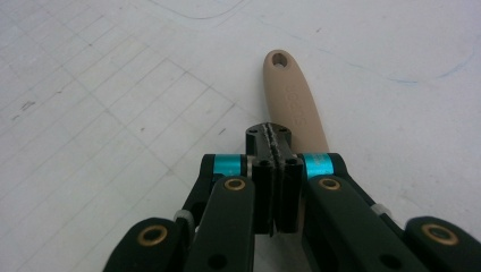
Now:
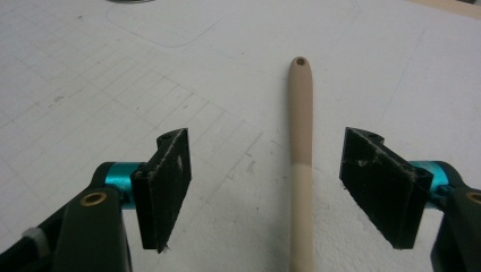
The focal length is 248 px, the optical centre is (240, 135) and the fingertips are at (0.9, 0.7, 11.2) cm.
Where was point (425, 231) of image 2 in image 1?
out of view
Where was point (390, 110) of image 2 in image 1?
out of view
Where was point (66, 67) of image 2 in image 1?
[45, 52]
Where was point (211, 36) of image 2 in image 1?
[263, 0]
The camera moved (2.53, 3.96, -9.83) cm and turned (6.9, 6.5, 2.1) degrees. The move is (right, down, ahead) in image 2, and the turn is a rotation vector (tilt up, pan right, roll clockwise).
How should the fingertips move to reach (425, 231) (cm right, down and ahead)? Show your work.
Same point in image 1: out of view, so can't triangulate
Depth by eye ~ 15.7 cm
Right of the camera ~ 11.9 cm
Down from the camera ~ 6.2 cm
From the fingertips = (right, down, depth) - fingertips = (11.9, 6.2, 15.7) - (0.9, 0.7, 11.2) = (11.0, 5.5, 4.5) cm
Between the fingers? no
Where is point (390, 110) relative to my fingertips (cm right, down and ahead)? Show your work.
Same point in image 1: out of view, so can't triangulate
Depth by eye ~ 21.2 cm
Right of the camera ~ 13.0 cm
Down from the camera ~ -2.2 cm
From the fingertips = (right, down, depth) - fingertips = (13.0, -2.2, 21.2) - (0.9, 0.7, 11.2) = (12.1, -2.9, 10.0) cm
Between the fingers? no
